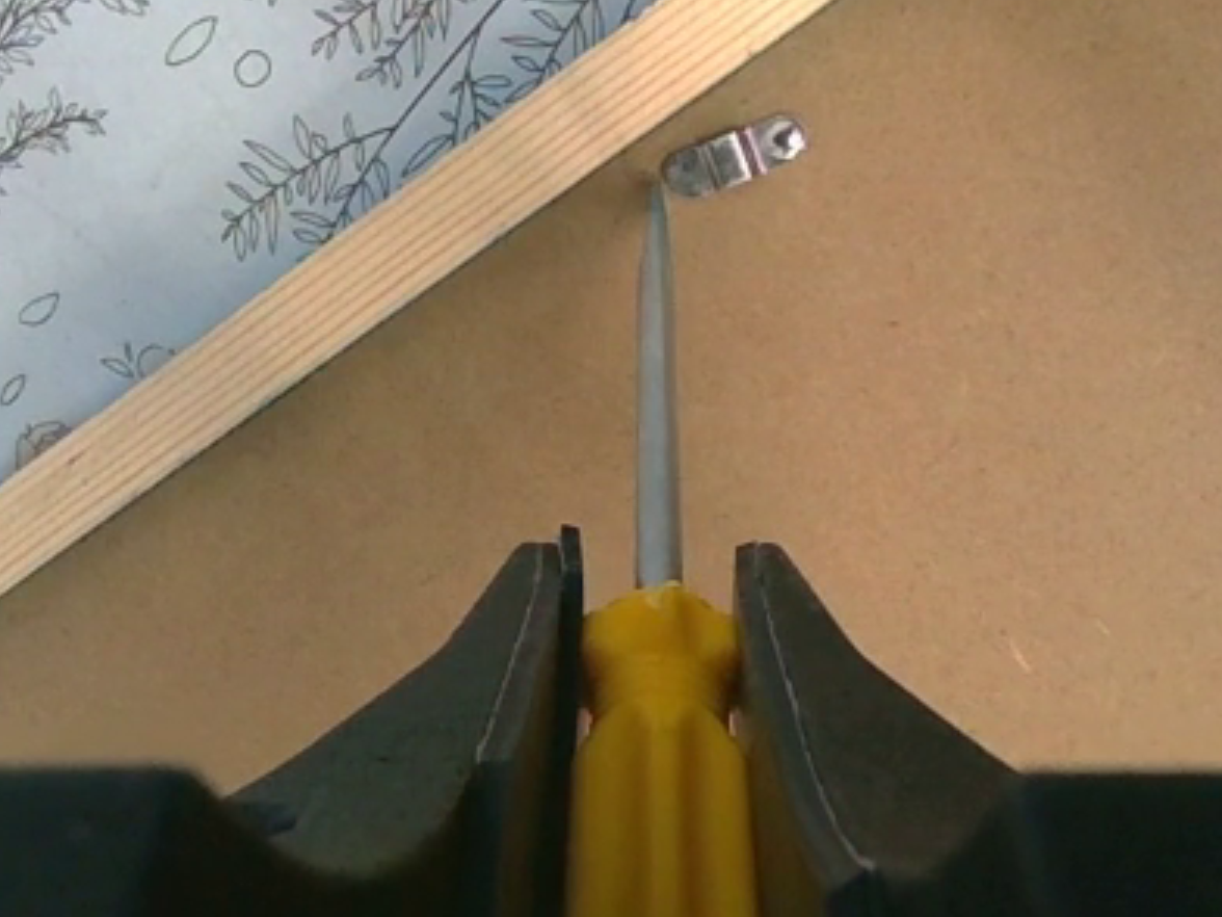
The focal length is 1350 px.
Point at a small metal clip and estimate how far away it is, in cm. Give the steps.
Pixel: (746, 154)
Edges: (667, 183), (804, 131)
Span in pixels = √((804 - 667)² + (183 - 131)²) = 147 px
True span ≈ 2.3 cm
Depth = focal length · true span / span in pixels = 1350 · 2.3 / 147 = 21.1 cm
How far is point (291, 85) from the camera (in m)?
0.223
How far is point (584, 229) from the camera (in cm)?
21.5
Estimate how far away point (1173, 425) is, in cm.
21.3
